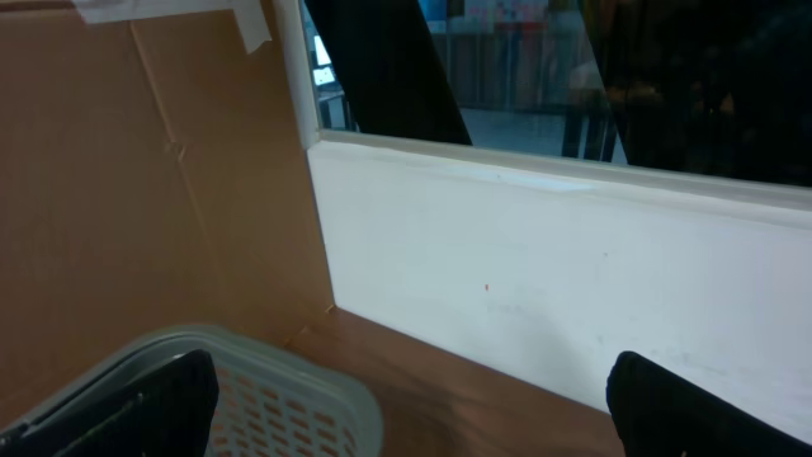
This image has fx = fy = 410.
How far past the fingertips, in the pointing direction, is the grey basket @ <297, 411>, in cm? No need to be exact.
21 cm
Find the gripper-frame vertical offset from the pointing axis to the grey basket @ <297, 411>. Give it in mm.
down by 260 mm
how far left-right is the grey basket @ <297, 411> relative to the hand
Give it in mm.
left by 107 mm
